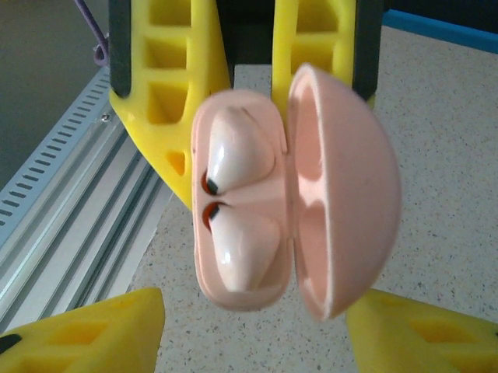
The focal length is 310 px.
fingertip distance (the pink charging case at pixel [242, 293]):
3.5 centimeters
